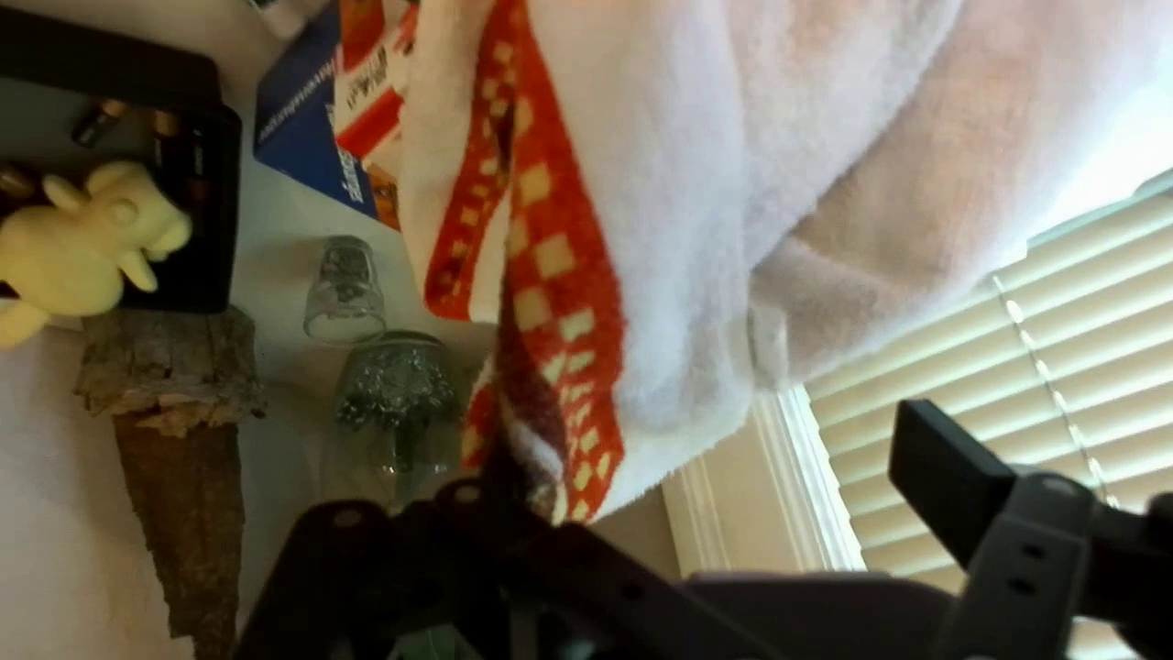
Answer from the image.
Does hugging the right side of the frame give less or more clearance from the tumbler than hugging the left side?
A. less
B. more

B

Which way should the camera turn, right or left, for the tumbler to leave the frame before whatever is at the centre of the current view does?
A. left
B. right

B

